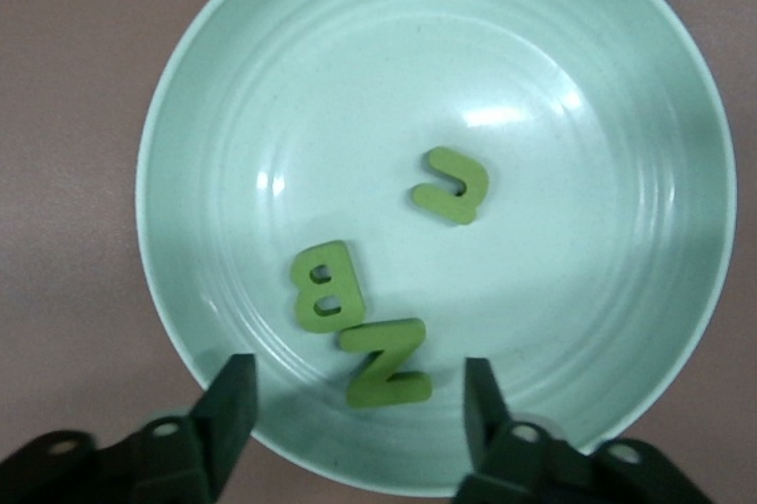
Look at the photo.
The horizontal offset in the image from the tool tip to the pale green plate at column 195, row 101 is 55mm left.
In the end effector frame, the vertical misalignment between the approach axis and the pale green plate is 94mm up.
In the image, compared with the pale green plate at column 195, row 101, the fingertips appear lower.
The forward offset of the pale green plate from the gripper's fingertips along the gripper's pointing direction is 16mm.
